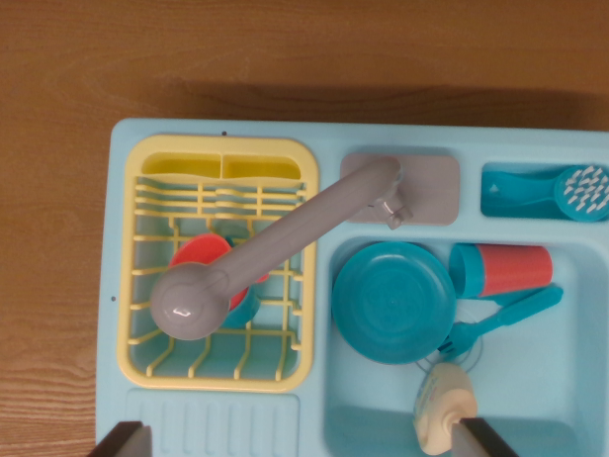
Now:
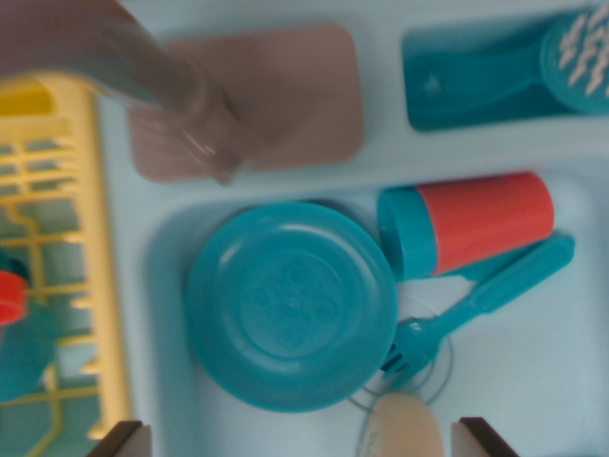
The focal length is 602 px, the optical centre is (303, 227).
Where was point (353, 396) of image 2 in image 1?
[419, 362]
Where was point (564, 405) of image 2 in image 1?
[545, 388]
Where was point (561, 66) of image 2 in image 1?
[564, 193]
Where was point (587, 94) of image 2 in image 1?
[577, 210]
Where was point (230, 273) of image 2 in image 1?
[360, 277]
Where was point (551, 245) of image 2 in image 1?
[549, 291]
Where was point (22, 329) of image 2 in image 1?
[253, 288]
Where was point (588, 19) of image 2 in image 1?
[582, 172]
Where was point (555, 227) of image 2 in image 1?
[552, 280]
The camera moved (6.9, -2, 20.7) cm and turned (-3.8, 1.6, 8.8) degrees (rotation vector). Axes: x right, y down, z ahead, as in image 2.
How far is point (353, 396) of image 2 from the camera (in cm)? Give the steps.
Same point in image 1: (419, 362)
Lens distortion: small
Without the rotation = (419, 362) rotated by (3.8, -1.6, -8.8) degrees = (416, 303)
Parallax in y = 303 - 396 = -93 px
Pixels from centre = 303 - 227 = 76 px
Depth = (focal length * move down - pixels from centre * move ahead) / parallax = (602 * (-2) - 76 * 20.7) / (-93) = (-1204 - 1573.2) / (-93) = -2777.2 / (-93) = 29.9 cm
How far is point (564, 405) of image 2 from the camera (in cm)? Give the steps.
Same point in image 1: (545, 388)
Lens distortion: small
Without the rotation = (545, 388) rotated by (3.8, -1.6, -8.8) degrees = (541, 308)
Parallax in y = 308 - 405 = -97 px
Pixels from centre = 308 - 227 = 81 px
Depth = (focal length * move down - pixels from centre * move ahead) / parallax = (602 * (-2) - 81 * 20.7) / (-97) = (-1204 - 1676.7) / (-97) = -2880.7 / (-97) = 29.7 cm
